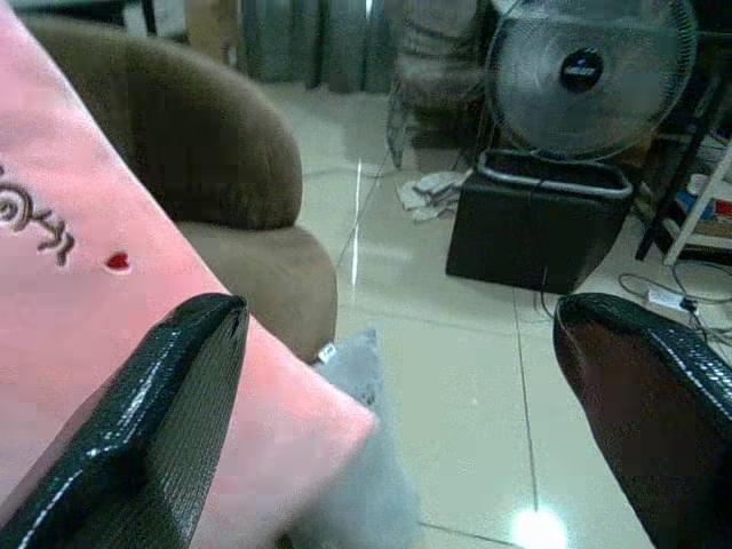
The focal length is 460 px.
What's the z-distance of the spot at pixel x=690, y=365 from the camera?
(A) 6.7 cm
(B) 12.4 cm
(A) 6.7 cm
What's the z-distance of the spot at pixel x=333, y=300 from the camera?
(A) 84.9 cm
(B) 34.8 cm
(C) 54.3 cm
(A) 84.9 cm
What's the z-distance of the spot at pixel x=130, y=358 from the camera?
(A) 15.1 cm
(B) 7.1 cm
(B) 7.1 cm
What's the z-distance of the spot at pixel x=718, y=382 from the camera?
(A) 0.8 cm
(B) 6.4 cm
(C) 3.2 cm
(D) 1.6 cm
(B) 6.4 cm
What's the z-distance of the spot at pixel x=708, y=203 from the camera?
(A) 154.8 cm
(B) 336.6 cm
(A) 154.8 cm
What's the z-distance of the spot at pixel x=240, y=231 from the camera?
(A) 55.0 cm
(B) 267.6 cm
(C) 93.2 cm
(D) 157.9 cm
(C) 93.2 cm
